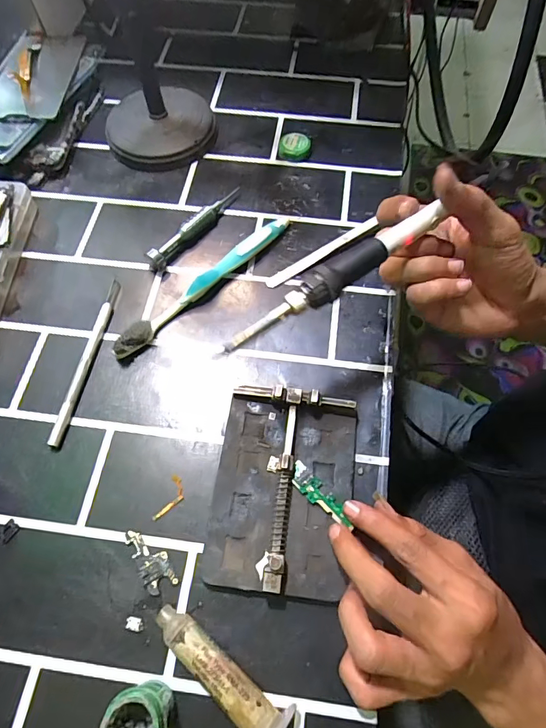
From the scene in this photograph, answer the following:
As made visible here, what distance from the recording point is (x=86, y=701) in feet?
0.757

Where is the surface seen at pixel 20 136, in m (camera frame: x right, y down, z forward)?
(-0.229, -0.207, 0.394)

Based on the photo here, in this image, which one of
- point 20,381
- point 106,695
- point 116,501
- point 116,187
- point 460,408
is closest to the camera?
point 106,695

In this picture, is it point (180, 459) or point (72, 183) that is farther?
point (72, 183)

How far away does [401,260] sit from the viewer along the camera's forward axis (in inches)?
10.57

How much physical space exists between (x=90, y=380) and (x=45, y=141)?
0.874 feet

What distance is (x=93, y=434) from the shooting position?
0.301 meters

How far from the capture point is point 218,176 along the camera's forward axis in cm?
41.3

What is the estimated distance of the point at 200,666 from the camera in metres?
0.222

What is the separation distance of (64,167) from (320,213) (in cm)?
24.7

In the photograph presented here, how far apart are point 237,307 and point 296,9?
41.1cm

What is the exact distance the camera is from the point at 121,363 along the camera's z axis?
1.066ft

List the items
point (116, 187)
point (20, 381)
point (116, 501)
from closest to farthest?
point (116, 501), point (20, 381), point (116, 187)

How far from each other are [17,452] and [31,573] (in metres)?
0.081

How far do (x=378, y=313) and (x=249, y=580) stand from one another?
0.709 ft

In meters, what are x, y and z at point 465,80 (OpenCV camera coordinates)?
(0.817, -1.196, 1.795)

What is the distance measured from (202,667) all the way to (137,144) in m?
0.422

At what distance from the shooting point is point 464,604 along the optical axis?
0.707 ft

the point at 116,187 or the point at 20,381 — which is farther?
the point at 116,187

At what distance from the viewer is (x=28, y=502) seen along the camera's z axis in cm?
28.1

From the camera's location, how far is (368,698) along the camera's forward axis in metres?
0.216

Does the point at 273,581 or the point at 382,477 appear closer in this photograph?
the point at 273,581

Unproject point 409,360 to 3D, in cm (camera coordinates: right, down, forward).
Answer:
(20.8, -0.5, 63.6)
